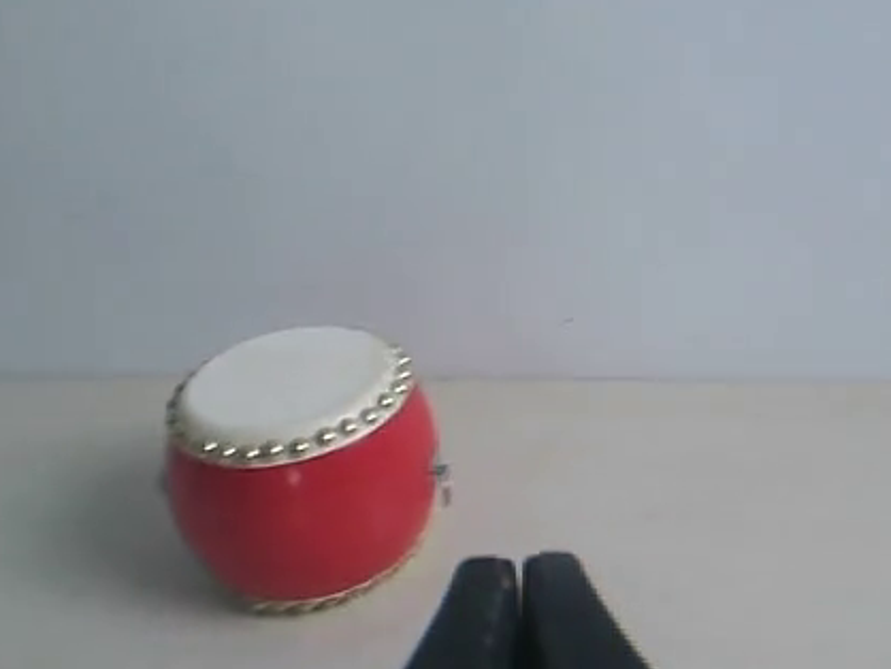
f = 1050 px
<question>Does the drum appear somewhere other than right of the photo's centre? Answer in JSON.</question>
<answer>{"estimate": "yes"}</answer>
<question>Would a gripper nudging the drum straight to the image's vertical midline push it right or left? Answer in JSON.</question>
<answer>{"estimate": "right"}</answer>
